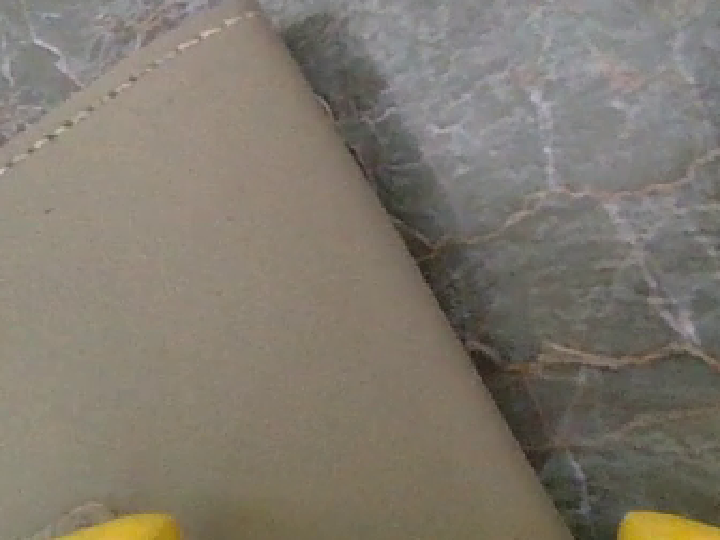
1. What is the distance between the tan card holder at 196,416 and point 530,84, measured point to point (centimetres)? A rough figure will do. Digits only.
6
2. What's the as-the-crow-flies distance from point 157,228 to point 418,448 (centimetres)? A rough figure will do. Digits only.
4
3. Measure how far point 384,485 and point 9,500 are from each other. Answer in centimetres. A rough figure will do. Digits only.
5
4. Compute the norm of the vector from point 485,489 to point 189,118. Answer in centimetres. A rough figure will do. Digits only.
5
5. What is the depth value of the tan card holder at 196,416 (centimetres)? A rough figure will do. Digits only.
10
